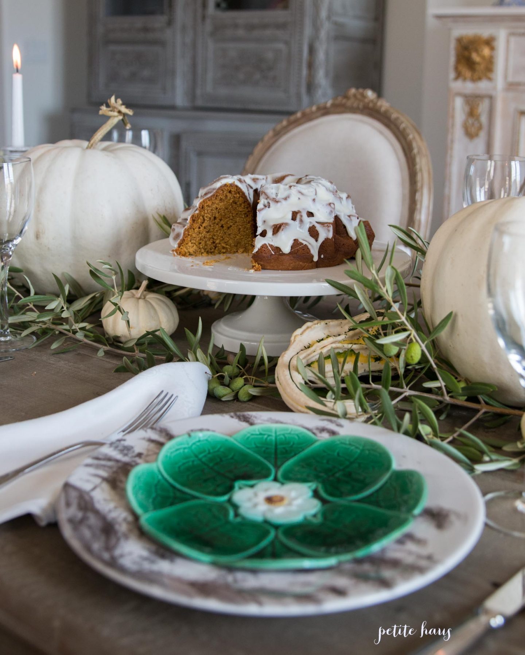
(1) Determine the distance from the white ceramic cake stand at (251, 283) to the green majolica leaf plate at (273, 498).
[A] 62.5 cm
[B] 32.5 cm
Solution: B
(2) So how far away from us is the green majolica leaf plate at (273, 498) in this picture?
[A] 77.6 cm
[B] 45.4 cm
[C] 26.6 cm
[D] 132.4 cm
Solution: A
(3) So how far away from us is pixel (313, 341) in this picture?
[A] 147.8 cm
[B] 69.2 cm
[C] 101.2 cm
Solution: C
(4) which is nearer, the white ceramic cake stand or pixel (451, 535)
[A] pixel (451, 535)
[B] the white ceramic cake stand
Solution: A
